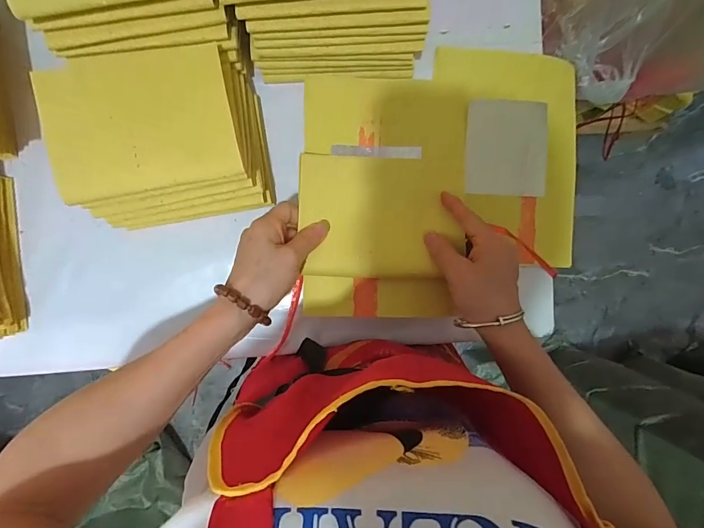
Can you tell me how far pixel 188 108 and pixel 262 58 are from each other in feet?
0.305

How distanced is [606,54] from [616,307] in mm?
1136

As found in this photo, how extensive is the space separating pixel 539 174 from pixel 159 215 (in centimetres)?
41.0

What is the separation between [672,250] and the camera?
4.486 ft

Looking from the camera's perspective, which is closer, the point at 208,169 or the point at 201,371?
the point at 201,371

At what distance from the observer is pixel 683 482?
73.0 cm

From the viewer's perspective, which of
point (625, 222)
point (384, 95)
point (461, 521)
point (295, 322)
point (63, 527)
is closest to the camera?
point (461, 521)

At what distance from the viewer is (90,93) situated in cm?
32.7

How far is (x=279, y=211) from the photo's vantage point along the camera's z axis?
1.102 feet

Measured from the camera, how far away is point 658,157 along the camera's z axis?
4.476 ft

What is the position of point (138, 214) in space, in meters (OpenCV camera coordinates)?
(-0.212, -0.050, 0.377)

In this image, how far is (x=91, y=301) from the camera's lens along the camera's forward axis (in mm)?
402

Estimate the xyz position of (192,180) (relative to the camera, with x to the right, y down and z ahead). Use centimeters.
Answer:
(-13.7, -7.2, 32.7)

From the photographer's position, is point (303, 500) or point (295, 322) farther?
point (295, 322)

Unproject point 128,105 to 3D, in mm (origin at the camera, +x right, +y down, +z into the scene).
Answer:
(-196, -139, 332)

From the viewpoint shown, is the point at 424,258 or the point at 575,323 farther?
the point at 575,323

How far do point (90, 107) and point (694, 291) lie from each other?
1.810m

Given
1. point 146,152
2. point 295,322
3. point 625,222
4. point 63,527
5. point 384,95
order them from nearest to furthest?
1. point 63,527
2. point 146,152
3. point 384,95
4. point 295,322
5. point 625,222

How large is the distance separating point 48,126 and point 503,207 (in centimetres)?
44.1

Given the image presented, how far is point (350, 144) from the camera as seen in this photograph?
36.9 cm

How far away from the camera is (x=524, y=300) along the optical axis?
0.440 meters

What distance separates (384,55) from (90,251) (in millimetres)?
361

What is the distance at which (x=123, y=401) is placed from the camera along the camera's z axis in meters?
0.276
